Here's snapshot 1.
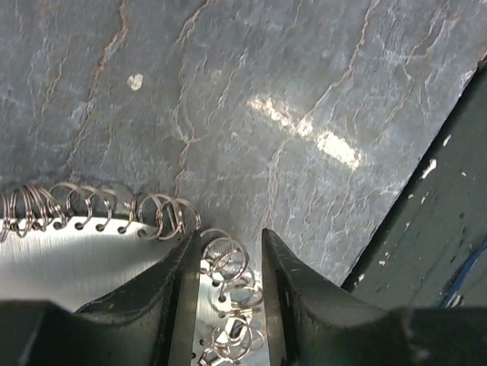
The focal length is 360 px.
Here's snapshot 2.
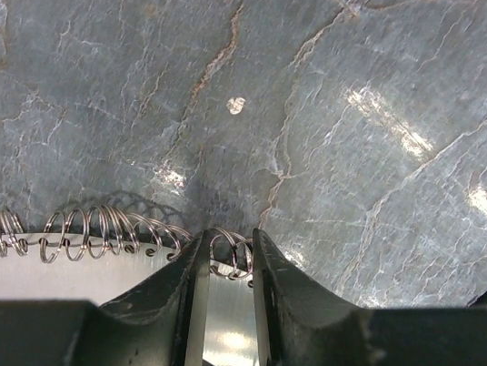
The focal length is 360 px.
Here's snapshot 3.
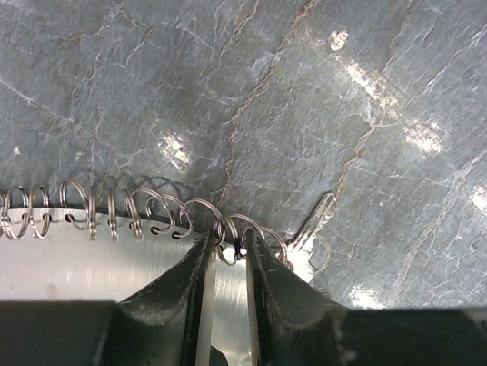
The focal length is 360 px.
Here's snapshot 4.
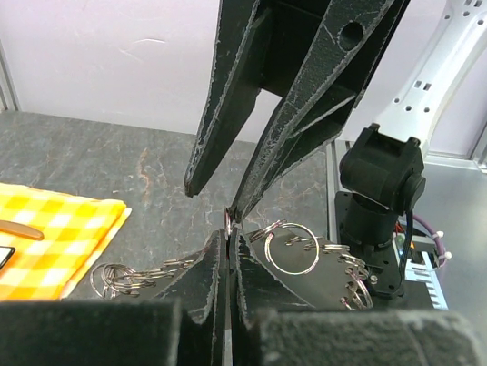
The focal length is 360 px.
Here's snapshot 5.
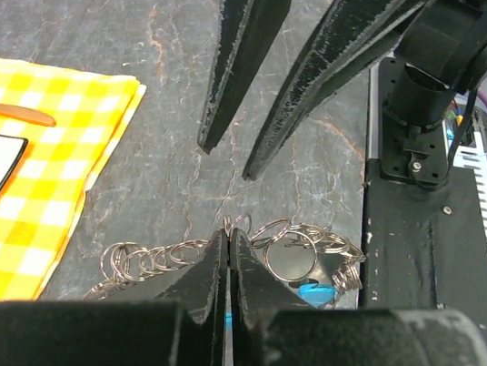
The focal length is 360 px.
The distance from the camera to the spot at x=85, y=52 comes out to 49.4 cm.
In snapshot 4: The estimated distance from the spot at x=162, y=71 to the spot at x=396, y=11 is 64.4 cm.
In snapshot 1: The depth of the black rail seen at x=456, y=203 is 20.8 cm.
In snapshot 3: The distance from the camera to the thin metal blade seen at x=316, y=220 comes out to 15.7 cm.
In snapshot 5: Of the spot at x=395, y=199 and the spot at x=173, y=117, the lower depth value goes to the spot at x=395, y=199.
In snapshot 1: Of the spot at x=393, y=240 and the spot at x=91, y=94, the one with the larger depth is the spot at x=393, y=240.
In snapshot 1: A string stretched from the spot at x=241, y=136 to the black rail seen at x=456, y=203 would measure 13.3 cm.
